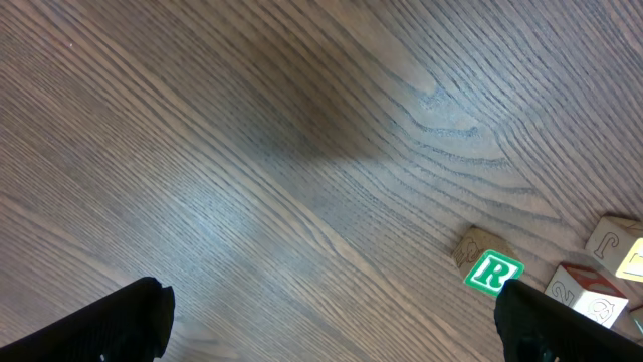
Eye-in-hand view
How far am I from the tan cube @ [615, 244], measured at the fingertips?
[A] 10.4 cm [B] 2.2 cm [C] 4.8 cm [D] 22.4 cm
D
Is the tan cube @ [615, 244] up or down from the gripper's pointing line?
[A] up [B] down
B
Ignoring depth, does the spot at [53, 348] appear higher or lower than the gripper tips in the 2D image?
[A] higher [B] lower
B
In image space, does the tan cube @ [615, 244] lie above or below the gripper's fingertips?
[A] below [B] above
B
